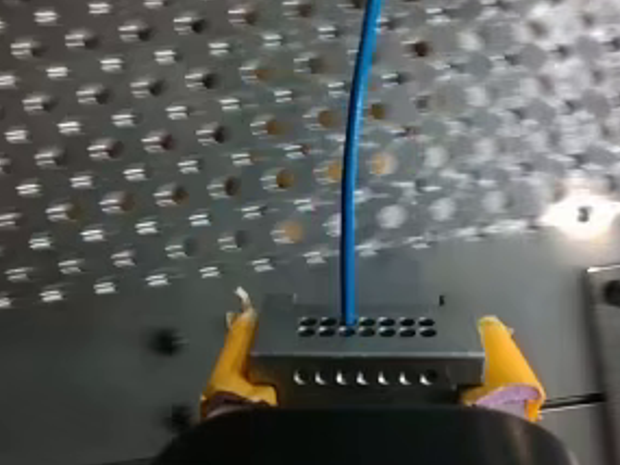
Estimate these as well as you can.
[request] camera to the spot at pixel [566, 18] distance pls
Give it in mm. Roughly is fine.
[reply] 236
[request] camera to the spot at pixel [33, 231] distance pls
Give it in mm. Roughly is fine.
[reply] 253
[request] What's the distance from my viewpoint to the spot at pixel [48, 390] (mm)? Roughly is fine.
[reply] 256
[request] How far does the camera sit from the spot at pixel [423, 216] (mm)? Roughly is fine.
[reply] 243
[request] Check whether the distance from the camera to the spot at pixel [31, 420] is below 100 mm.
[reply] no
